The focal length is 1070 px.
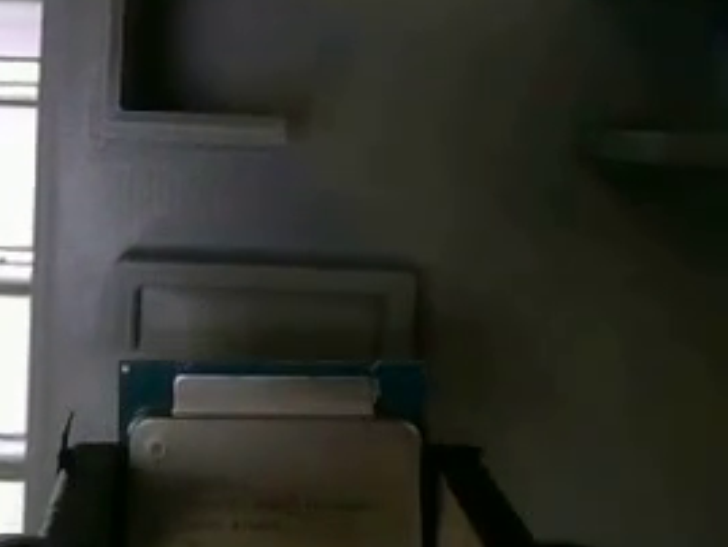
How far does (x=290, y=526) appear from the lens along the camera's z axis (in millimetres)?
158

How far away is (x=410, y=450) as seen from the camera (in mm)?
161

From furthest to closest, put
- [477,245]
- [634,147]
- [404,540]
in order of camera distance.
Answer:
[477,245] → [634,147] → [404,540]

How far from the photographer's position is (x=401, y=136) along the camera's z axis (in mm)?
217

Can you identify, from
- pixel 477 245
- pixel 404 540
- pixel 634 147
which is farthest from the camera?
pixel 477 245

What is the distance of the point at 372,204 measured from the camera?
0.714ft

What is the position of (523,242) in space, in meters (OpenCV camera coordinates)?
(0.031, -0.007, 0.223)

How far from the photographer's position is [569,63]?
0.720ft

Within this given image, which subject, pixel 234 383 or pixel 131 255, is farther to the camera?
pixel 131 255

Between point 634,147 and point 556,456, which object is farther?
point 556,456

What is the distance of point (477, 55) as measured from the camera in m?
0.22

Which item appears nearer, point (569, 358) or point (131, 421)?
point (131, 421)

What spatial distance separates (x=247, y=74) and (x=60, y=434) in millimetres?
82

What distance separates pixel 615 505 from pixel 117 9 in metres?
0.14

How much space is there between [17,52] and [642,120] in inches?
5.02

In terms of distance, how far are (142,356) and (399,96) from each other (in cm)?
7.2

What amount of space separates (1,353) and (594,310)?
0.400 feet

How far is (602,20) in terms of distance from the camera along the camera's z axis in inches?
8.62

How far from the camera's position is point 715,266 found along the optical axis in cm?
23.0

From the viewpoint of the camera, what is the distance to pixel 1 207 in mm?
214

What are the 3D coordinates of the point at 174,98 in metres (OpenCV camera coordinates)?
(-0.037, -0.035, 0.208)

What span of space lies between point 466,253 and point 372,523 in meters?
0.08

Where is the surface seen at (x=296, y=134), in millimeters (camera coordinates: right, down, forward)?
(-14, -28, 213)
